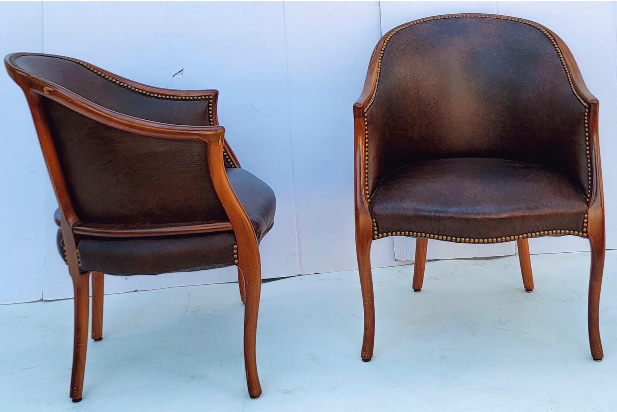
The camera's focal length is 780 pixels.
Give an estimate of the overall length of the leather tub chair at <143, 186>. 0.95 meters.
